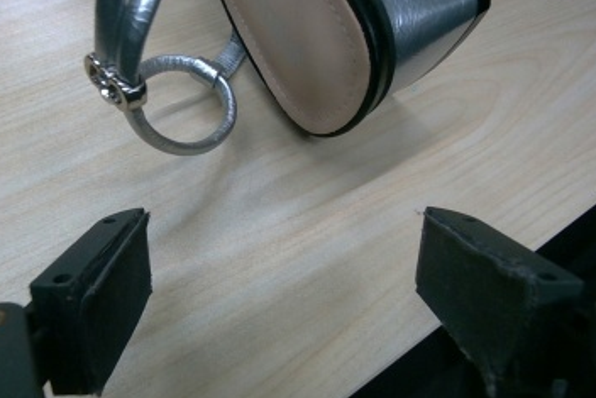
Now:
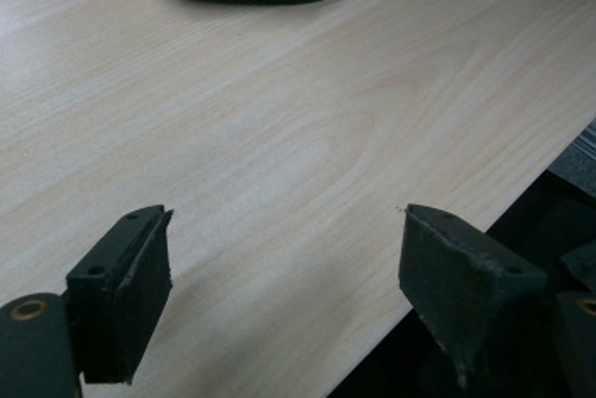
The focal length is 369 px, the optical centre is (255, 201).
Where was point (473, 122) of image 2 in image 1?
[594, 102]
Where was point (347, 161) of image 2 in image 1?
[477, 121]
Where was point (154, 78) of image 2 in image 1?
hidden
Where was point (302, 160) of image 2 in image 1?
[437, 114]
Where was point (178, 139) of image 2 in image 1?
hidden
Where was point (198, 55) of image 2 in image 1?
hidden
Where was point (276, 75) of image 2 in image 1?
hidden
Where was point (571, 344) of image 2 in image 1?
on the gripper
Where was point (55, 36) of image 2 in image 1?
out of view
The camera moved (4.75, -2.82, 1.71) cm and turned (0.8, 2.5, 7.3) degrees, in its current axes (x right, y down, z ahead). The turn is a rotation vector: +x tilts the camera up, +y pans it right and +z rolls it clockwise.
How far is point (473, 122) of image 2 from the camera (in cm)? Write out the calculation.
Same point in image 1: (594, 102)
Lens distortion: small
Corrected for the turn = (594, 102) rotated by (-0.8, -2.5, -7.3) degrees = (550, 72)
Shift in x = 550 - 473 = 77 px
Pixels from centre = 550 - 255 = 295 px
Depth = (focal length * move right - pixels from centre * move ahead) / shift = (369 * 4.75 - 295 * 1.71) / 77 = (1752.75 - 504.45) / 77 = 1248.3 / 77 = 16.2 cm
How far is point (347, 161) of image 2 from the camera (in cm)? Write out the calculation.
Same point in image 1: (477, 121)
Lens distortion: small
Corrected for the turn = (477, 121) rotated by (-0.8, -2.5, -7.3) degrees = (444, 102)
Shift in x = 444 - 347 = 97 px
Pixels from centre = 444 - 255 = 189 px
Depth = (focal length * move right - pixels from centre * move ahead) / shift = (369 * 4.75 - 189 * 1.71) / 97 = (1752.75 - 323.19) / 97 = 1429.56 / 97 = 14.7 cm
